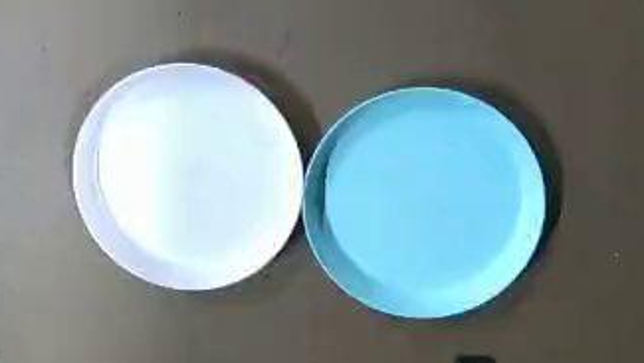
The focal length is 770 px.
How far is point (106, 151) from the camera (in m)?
0.619
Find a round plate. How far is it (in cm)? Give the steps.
Location: (187, 169)
Endpoints: (74, 176), (302, 176)
Span in the image = 302 - 74 = 228 px
True span ~ 18.2 cm
Depth = focal length * true span / span in the image = 770 * 18.2 / 228 = 61.5 cm
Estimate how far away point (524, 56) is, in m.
0.576
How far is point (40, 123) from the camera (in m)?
0.626
